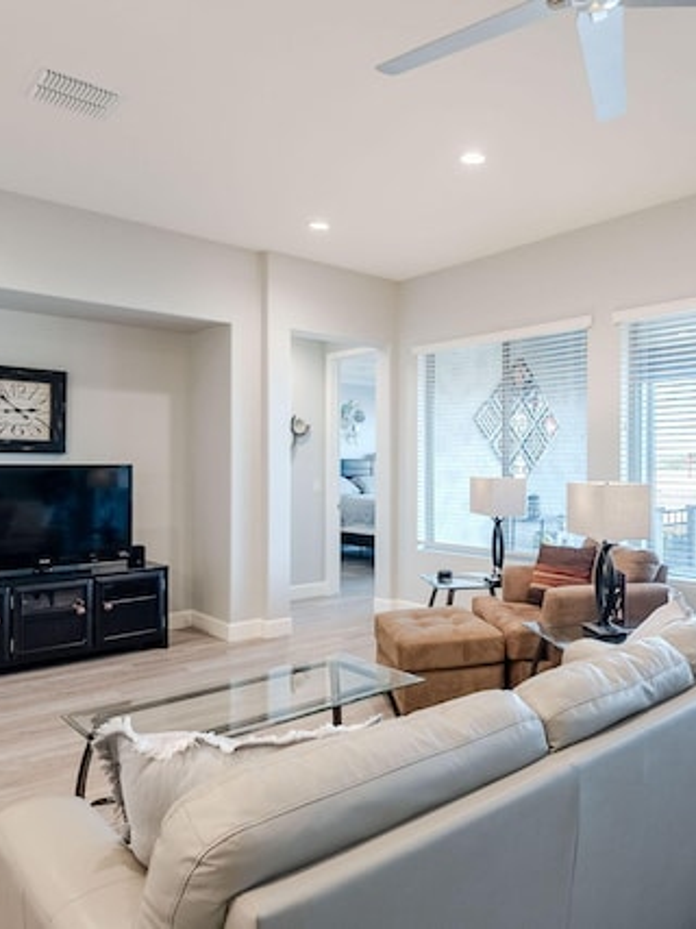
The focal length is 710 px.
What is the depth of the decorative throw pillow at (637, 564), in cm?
405.1
